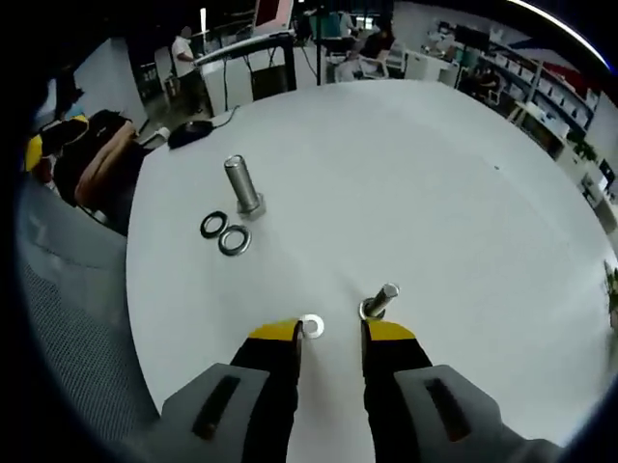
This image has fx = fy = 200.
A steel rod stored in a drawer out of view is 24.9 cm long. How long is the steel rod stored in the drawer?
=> The steel rod is 24.9 cm long.
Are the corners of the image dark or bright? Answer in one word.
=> Dark
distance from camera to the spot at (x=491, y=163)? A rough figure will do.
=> ~28 cm
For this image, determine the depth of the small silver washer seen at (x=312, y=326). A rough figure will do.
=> ~15 cm
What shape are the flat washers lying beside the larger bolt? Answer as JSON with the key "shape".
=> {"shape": "ring"}
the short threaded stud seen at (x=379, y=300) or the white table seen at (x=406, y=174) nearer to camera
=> The short threaded stud
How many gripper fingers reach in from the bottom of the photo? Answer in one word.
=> Two
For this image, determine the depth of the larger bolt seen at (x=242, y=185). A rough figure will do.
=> ~18 cm
